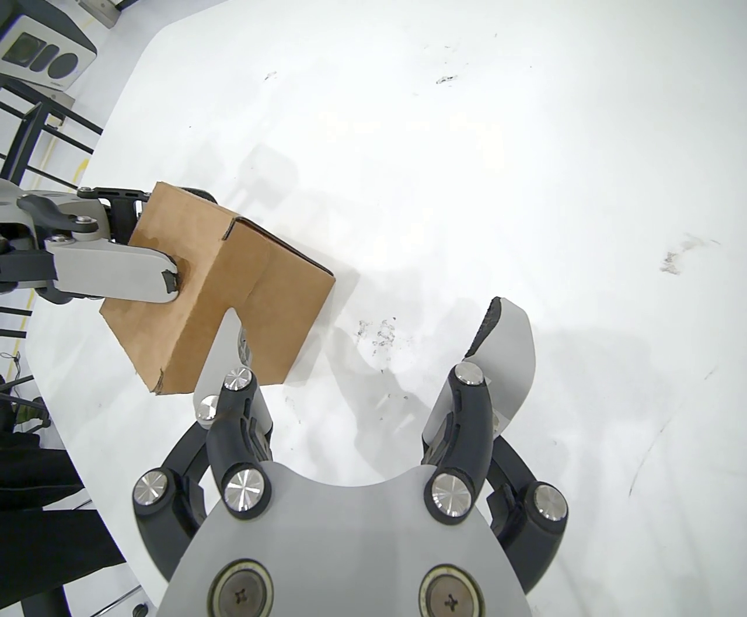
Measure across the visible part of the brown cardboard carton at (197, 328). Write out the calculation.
Actual span ≈ 8.2 cm
Edges: (165, 394), (250, 222)
Apparent span = √((250 − 165)² + (394 − 222)²) = 192 px
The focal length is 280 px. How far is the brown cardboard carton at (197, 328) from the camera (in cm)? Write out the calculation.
Distance from the camera = focal length × actual span ÷ apparent span = 280 × 8.2 ÷ 192 = 12.0 cm
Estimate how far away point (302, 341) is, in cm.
18.1
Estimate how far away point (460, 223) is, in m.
0.152
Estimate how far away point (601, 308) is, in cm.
11.6
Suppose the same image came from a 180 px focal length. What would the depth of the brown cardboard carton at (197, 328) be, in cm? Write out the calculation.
Distance from the camera = focal length × actual span ÷ apparent span = 180 × 8.2 ÷ 192 = 7.7 cm
